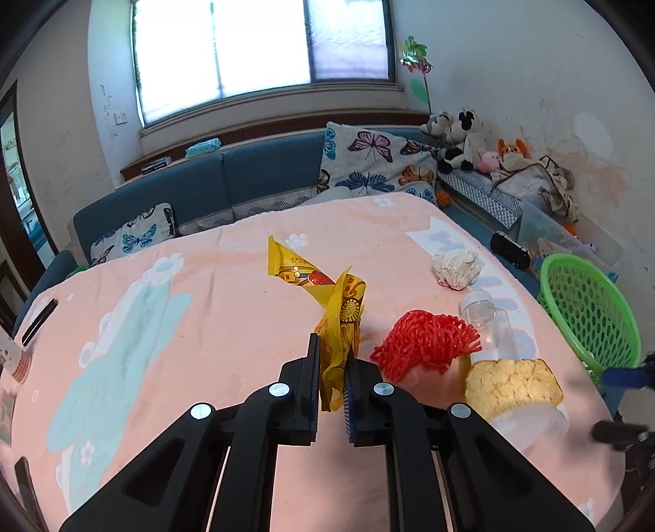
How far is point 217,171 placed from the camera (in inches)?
40.83

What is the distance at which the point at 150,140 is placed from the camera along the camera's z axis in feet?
4.337

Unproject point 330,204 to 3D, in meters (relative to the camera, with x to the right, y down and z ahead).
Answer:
(0.008, -0.155, 0.508)

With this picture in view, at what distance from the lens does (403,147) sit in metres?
1.058

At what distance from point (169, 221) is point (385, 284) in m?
1.132

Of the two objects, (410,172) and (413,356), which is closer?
(413,356)

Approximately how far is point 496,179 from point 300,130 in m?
1.056

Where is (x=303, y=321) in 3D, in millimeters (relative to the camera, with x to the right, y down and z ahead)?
(-26, 49, 283)

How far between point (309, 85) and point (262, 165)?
3.152 feet

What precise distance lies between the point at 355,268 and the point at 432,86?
5.274 feet

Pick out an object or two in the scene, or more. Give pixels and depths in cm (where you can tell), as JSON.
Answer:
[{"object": "red net", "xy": [422, 344]}, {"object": "clear plastic bottle", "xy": [487, 323]}, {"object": "blue sofa", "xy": [246, 176], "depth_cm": 108.0}, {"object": "crumpled yellow wrapper", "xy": [342, 323], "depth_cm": 10.3}, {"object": "bread packet", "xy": [512, 389], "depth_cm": 14.0}, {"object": "crumpled white tissue", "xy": [457, 268], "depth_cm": 27.6}]

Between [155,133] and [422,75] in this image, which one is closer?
[422,75]

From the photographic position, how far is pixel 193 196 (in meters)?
1.060

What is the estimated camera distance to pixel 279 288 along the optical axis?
32.7 centimetres

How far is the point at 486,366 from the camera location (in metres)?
0.155

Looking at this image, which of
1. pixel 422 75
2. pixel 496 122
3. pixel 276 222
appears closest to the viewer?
pixel 276 222

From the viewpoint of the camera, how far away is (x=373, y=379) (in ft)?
0.280

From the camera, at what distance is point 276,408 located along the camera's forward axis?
71mm
